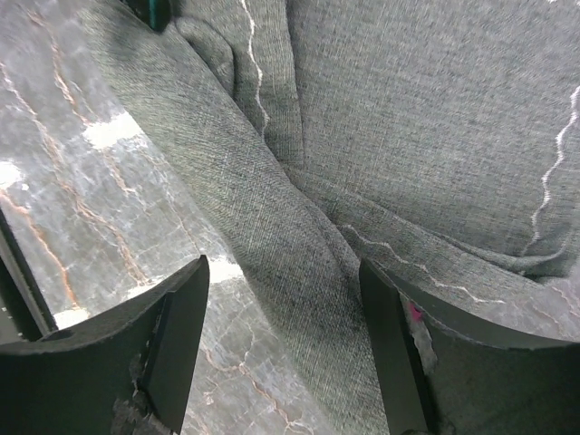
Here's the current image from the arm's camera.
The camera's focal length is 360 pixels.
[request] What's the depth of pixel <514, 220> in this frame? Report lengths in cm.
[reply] Approx. 20.6 centimeters.
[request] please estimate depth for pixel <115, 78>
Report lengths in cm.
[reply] Approx. 17.2 centimeters.
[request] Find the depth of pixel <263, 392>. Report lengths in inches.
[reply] Approx. 8.9 inches.
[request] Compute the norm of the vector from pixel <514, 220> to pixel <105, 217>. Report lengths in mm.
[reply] Approx. 241 millimeters.
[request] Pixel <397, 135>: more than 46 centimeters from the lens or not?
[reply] No.
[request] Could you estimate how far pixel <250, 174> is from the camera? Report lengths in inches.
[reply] Approx. 6.1 inches.
